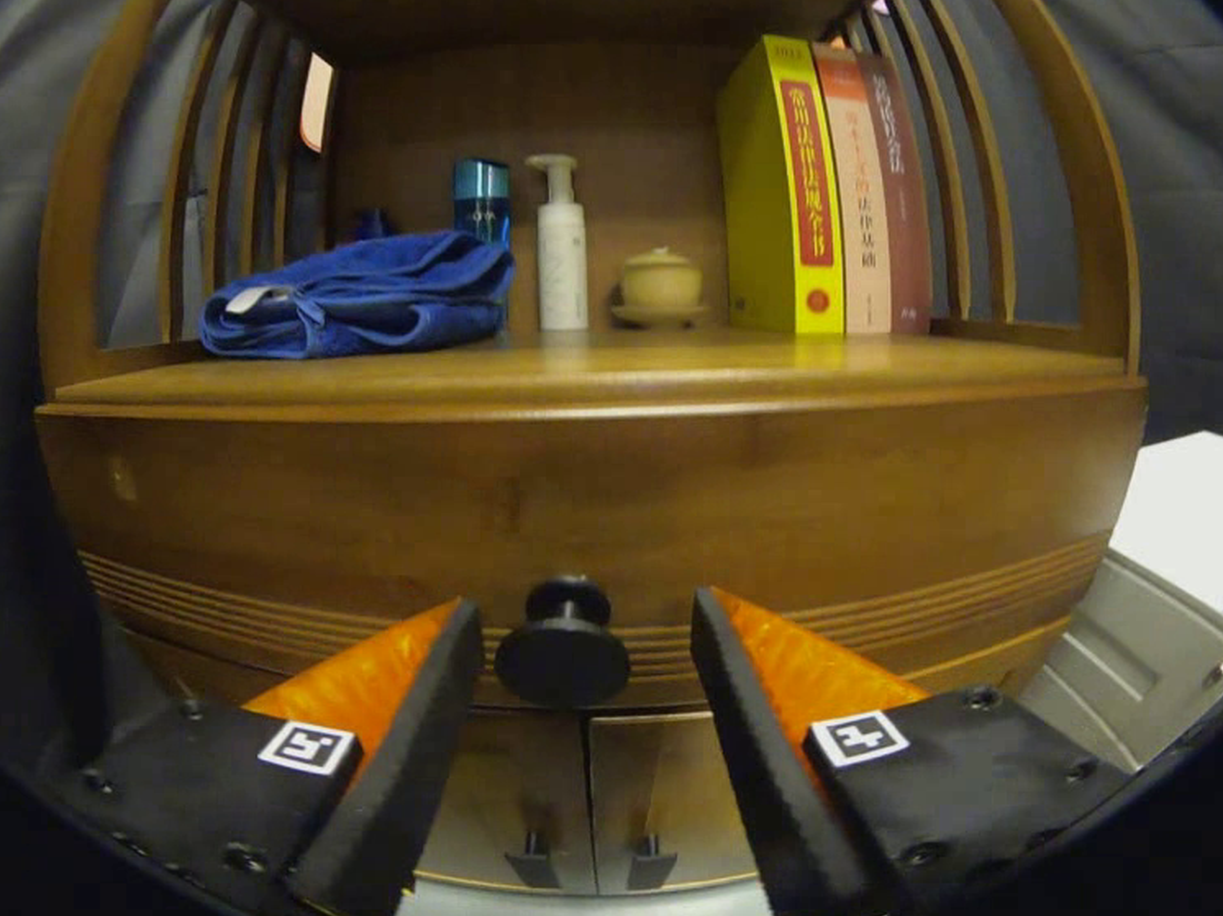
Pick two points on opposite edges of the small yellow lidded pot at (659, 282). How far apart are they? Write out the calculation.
True size ≈ 7.6 cm
Edges: (615, 288), (702, 288)
Apparent size = 702 - 615 = 87 px
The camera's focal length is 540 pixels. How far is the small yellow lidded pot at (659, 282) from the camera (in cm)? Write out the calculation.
Depth = focal length * true size / apparent size = 540 * 7.6 / 87 = 47.2 cm
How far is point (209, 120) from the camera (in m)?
0.305
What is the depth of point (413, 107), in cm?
51.9
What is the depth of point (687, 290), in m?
0.448
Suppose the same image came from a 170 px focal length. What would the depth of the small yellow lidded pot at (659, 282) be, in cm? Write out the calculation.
Depth = focal length * true size / apparent size = 170 * 7.6 / 87 = 14.9 cm
